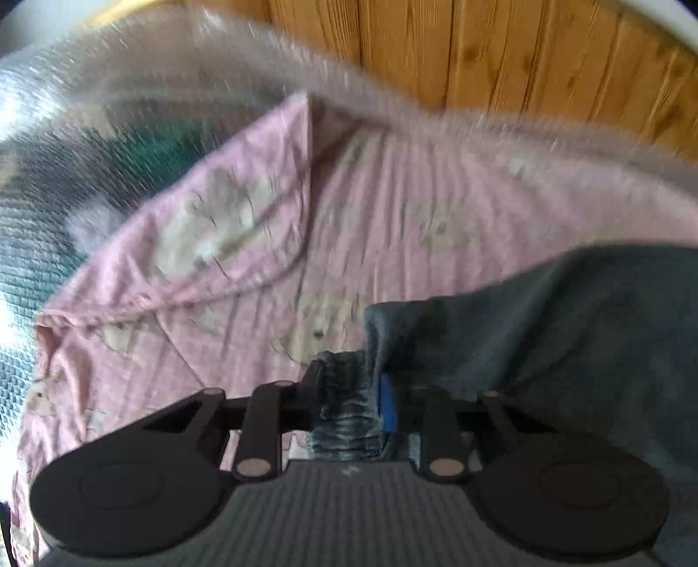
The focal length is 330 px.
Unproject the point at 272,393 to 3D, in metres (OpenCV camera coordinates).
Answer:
(-0.025, 0.027, 0.095)

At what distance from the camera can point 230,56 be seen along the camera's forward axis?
243mm

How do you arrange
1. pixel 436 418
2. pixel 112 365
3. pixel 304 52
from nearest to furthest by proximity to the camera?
pixel 436 418 < pixel 112 365 < pixel 304 52

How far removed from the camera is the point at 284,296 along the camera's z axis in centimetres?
21.9

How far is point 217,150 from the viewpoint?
0.25 meters

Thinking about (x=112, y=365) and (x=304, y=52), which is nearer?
(x=112, y=365)

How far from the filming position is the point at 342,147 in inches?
11.69

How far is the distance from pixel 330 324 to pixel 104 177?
302 mm

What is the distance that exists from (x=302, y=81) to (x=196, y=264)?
0.21 m

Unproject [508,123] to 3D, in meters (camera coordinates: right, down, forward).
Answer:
(0.183, -0.215, 0.309)

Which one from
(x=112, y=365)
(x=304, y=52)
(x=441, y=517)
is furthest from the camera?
(x=304, y=52)

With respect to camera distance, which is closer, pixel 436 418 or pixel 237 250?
pixel 436 418

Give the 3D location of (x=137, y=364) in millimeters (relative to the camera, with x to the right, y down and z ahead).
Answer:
(-158, 43, 198)

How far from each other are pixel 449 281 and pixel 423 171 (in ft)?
0.39

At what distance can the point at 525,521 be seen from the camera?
1.66 inches

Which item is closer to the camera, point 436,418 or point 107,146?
point 436,418

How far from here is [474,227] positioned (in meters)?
0.24

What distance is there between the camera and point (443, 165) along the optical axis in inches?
11.00

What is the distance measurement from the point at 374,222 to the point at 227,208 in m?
0.12

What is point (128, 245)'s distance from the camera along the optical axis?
0.22 meters

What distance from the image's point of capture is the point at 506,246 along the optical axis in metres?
0.23

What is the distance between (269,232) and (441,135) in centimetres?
20.9

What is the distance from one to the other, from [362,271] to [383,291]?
2.2 centimetres
